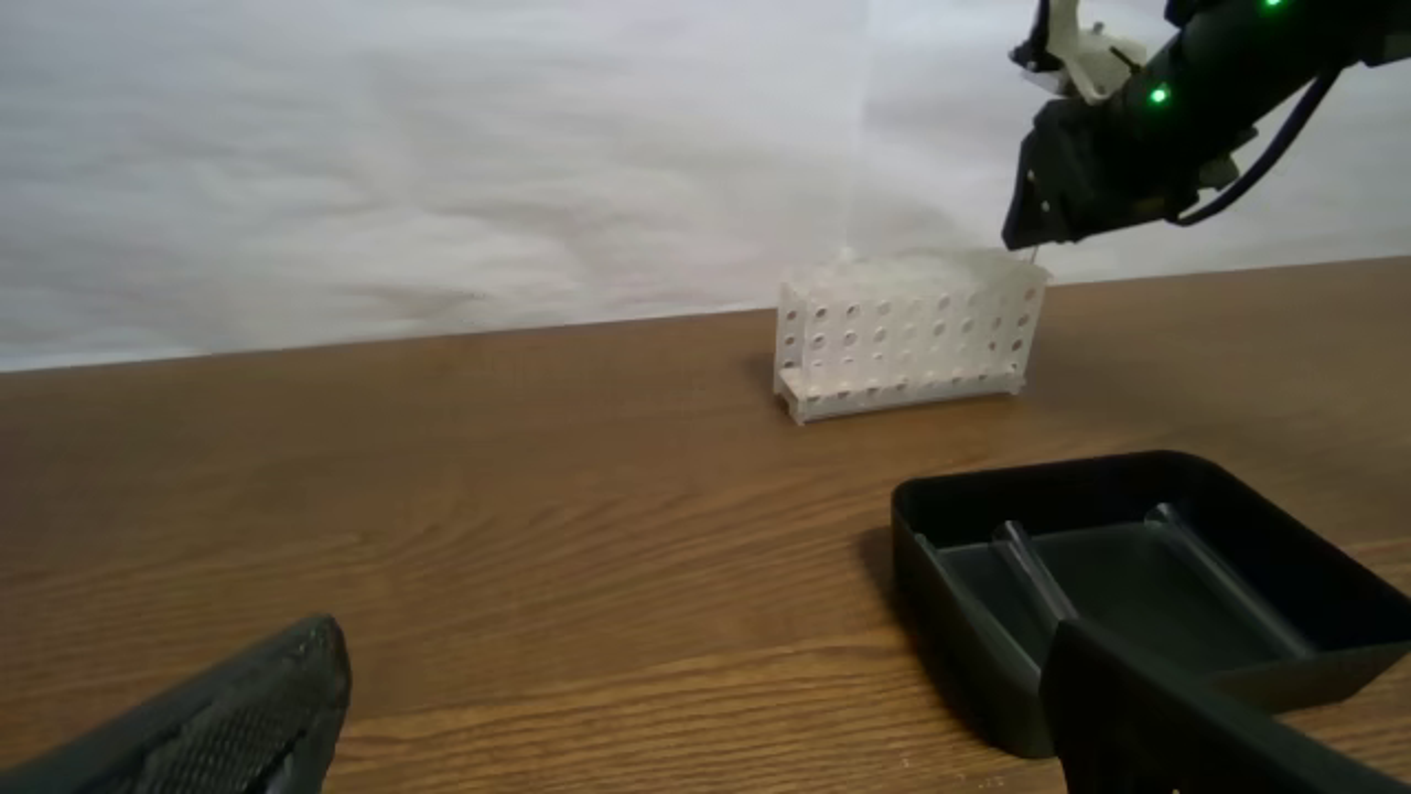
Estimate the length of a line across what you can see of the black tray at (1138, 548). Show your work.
True span ~ 18.8 cm
Edges: (920, 625), (1367, 571)
Span in pixels = sqrt((1367 - 920)**2 + (625 - 571)**2) = 450 px
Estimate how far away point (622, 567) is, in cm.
36.6
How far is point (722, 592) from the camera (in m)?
0.35
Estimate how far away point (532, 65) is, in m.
0.53
